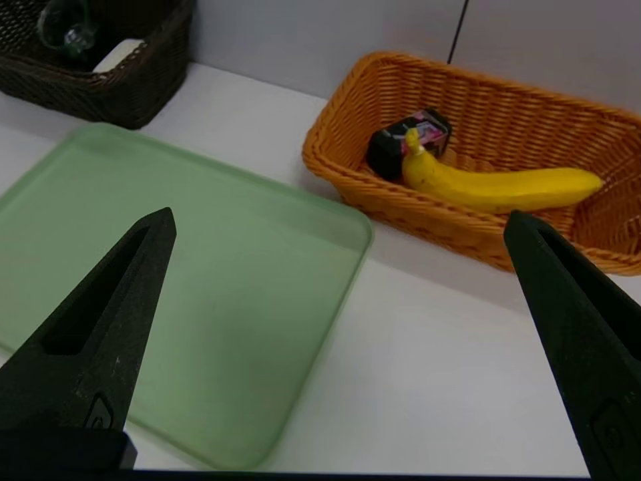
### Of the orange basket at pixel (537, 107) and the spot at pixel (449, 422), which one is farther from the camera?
The orange basket at pixel (537, 107).

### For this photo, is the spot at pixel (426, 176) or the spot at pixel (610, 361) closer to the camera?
The spot at pixel (610, 361).

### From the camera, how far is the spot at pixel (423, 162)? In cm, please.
42 centimeters.

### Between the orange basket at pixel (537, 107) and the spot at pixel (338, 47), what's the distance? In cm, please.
23 centimeters.

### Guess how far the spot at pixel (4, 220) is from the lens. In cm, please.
44 centimeters.

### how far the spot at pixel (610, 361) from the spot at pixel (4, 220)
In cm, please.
53 centimeters.

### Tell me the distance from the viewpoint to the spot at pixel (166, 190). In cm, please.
47 centimeters.

